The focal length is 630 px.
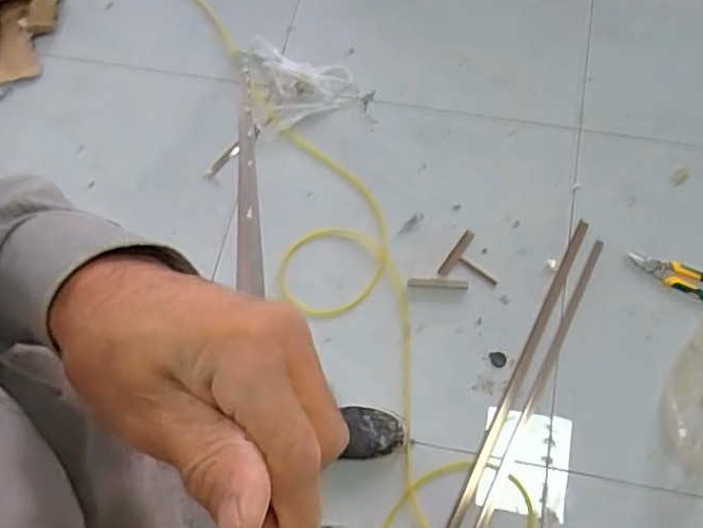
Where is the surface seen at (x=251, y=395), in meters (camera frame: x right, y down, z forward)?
(-0.034, 0.046, 0.230)

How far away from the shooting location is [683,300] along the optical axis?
4.296ft

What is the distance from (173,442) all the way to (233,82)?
1.465 meters

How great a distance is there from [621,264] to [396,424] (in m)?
0.610

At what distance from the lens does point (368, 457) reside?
1.313m

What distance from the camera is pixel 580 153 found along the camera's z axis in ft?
4.664

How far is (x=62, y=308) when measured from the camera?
0.895 feet

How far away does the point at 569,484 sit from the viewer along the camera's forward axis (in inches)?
50.12

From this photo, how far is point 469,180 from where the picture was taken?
1.460 metres

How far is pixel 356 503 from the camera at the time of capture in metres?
1.287

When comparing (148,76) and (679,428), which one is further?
(148,76)

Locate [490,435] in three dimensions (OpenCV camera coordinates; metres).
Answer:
(0.289, 0.352, 1.303)

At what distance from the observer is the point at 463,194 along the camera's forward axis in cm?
144.9

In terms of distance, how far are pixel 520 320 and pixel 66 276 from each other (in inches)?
46.73

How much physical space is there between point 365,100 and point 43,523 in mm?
1411

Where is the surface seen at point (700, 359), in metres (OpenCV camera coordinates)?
(0.729, 0.201, 1.267)

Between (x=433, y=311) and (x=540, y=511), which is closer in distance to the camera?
(x=540, y=511)

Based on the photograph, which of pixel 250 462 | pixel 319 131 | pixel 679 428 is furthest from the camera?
pixel 319 131

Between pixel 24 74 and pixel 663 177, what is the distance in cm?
159.4

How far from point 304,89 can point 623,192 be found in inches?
32.67

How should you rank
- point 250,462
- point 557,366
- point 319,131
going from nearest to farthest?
point 250,462 < point 557,366 < point 319,131

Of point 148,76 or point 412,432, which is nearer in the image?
point 412,432

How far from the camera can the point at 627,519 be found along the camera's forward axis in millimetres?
1224
